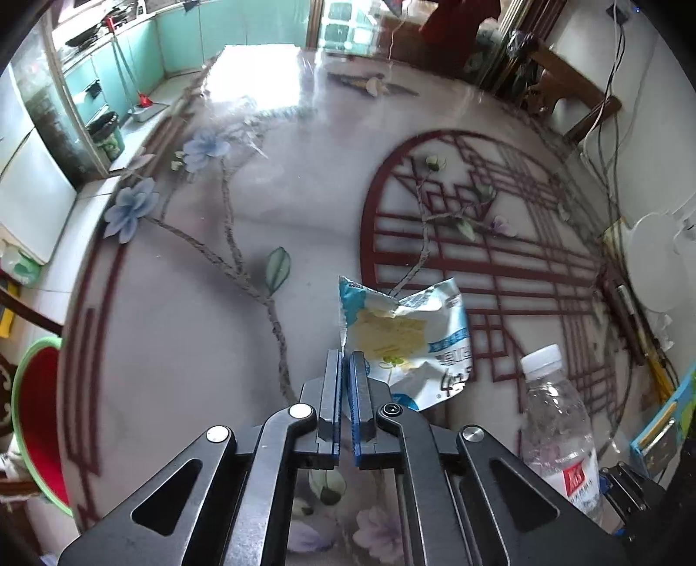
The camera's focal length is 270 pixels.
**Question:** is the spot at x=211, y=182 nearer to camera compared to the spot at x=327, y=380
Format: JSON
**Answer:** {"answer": false}

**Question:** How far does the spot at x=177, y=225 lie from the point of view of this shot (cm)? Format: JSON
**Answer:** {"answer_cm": 16.8}

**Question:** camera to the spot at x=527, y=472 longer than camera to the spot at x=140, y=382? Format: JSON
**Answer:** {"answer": false}

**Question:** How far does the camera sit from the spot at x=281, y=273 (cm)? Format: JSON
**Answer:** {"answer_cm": 16.7}

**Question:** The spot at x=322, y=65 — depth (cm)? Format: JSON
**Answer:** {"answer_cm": 30.0}

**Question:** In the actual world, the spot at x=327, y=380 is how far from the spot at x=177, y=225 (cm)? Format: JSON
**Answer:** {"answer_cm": 16.0}

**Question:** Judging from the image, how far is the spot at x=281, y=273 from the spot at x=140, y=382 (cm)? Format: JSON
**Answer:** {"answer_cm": 12.0}

